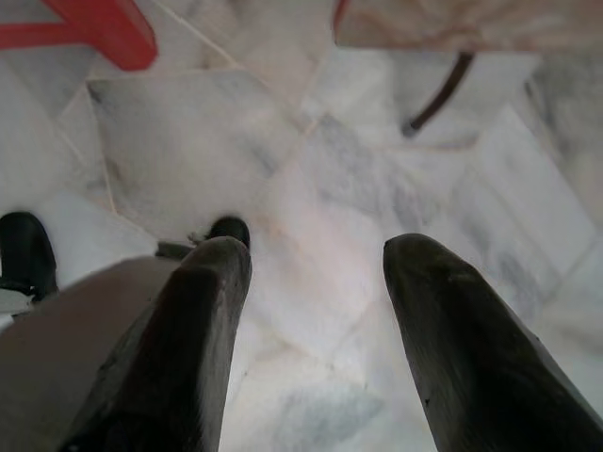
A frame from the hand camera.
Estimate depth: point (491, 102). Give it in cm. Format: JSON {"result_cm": 68.6}
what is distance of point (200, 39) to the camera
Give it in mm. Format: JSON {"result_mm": 614}
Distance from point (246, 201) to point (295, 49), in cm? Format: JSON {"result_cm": 26.9}
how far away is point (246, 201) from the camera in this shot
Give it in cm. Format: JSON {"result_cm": 64.8}
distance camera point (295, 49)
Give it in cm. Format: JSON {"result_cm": 63.4}
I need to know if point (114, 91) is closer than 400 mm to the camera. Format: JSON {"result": false}
